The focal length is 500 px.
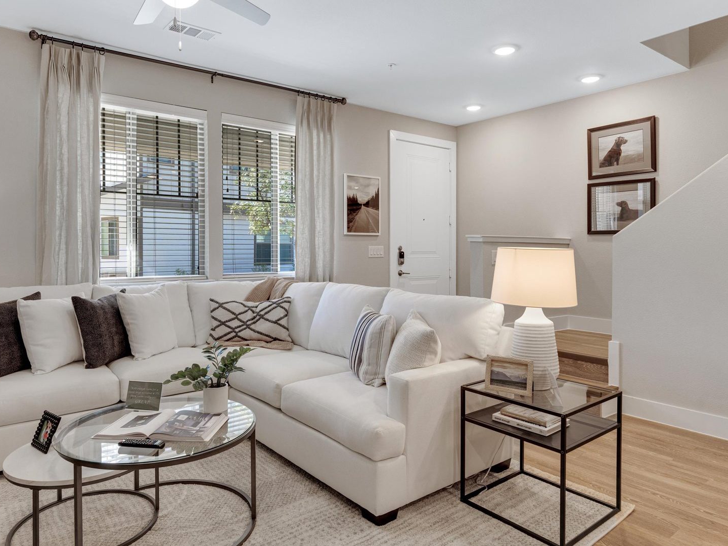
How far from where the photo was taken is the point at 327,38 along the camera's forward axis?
367 cm

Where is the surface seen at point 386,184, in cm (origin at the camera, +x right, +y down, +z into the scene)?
(24, -98, 561)

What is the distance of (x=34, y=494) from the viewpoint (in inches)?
67.9

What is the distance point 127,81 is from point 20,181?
1.13m

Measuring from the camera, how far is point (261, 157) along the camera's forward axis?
15.4 feet

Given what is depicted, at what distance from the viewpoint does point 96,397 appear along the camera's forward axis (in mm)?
2738

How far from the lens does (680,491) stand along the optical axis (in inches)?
99.5

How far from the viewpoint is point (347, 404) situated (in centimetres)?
236

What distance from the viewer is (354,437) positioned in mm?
2195

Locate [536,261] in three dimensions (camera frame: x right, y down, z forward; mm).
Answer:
(864, -57, 2589)

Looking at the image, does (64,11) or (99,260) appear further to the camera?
(99,260)

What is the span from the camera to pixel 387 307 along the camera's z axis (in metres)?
3.07

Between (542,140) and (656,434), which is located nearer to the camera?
(656,434)

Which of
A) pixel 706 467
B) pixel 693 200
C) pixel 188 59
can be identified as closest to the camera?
pixel 706 467

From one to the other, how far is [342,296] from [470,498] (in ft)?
4.94

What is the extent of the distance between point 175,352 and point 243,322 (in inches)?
21.2

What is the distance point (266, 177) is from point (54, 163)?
182cm

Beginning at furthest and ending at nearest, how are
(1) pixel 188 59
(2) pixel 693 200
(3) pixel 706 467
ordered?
(1) pixel 188 59
(2) pixel 693 200
(3) pixel 706 467

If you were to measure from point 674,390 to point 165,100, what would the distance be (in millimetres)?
4343

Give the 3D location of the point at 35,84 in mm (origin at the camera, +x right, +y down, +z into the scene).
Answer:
(-2347, -1347, 3449)

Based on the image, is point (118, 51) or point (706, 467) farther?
point (118, 51)

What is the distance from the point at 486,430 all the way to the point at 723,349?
5.71 feet

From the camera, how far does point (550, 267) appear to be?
2.58 meters
